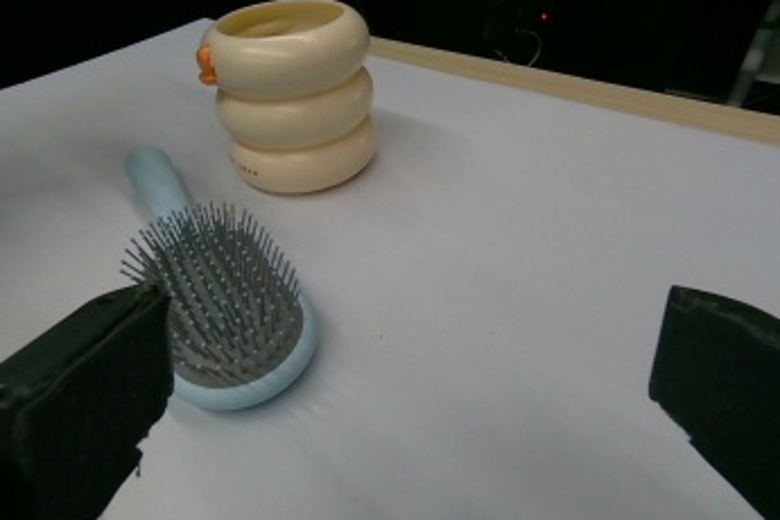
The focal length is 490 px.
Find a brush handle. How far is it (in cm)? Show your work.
Location: (150, 170)
Edges: (136, 191), (176, 169)
Span in pixels = √((176 - 136)² + (191 - 169)²) = 46 px
True span ≈ 2.8 cm
Depth = focal length · true span / span in pixels = 490 · 2.8 / 46 = 29.8 cm
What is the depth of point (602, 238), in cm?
26.7
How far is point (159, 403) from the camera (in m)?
0.079
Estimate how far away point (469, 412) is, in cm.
19.8
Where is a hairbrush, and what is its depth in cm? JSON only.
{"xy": [204, 254], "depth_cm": 22.2}
